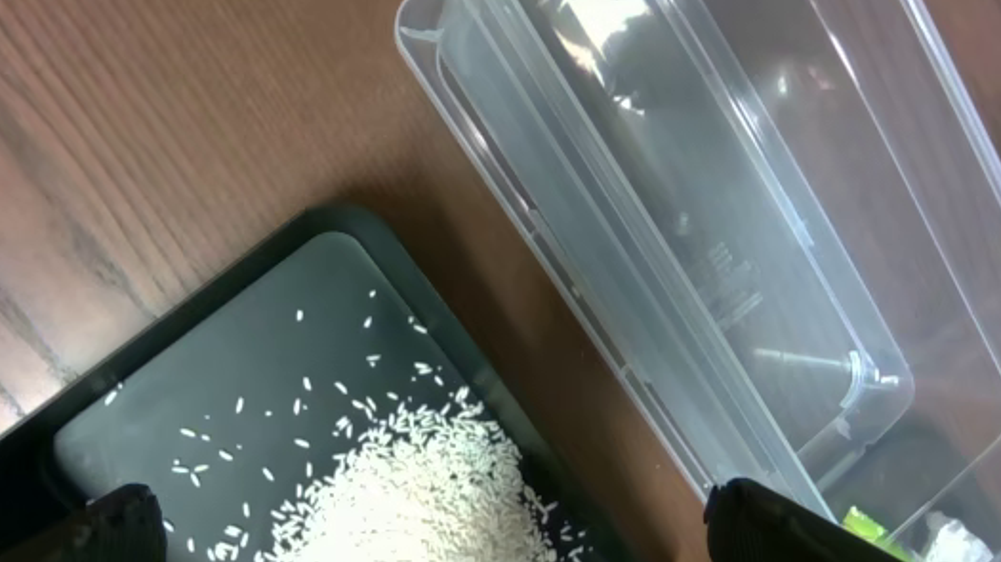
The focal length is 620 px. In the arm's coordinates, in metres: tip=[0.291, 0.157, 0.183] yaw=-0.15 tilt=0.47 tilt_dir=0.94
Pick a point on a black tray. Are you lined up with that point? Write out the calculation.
Black tray: at (52, 465)
Where the gripper would land: (332, 353)
Gap right in the picture ≈ -0.120 m
Gap up in the picture ≈ -0.047 m
Picture right, in the arm's axes = (cos(yaw), sin(yaw)) = (cos(-0.15), sin(-0.15)) = (0.989, -0.149)
Picture up, in the arm's axes = (-sin(yaw), cos(yaw)) = (0.149, 0.989)
Move = gap right × picture right + gap up × picture up = -0.120 × (0.989, -0.149) + (-0.047) × (0.149, 0.989) = (-0.126, -0.029) m
Target = tip + move = (0.291, 0.157) + (-0.126, -0.029) = (0.165, 0.128) m
Length of the move = √((-0.126)² + (-0.029)²) = 0.129 m
Lined up (within 0.02 m)? 0.129 ≥ 0.02, so no
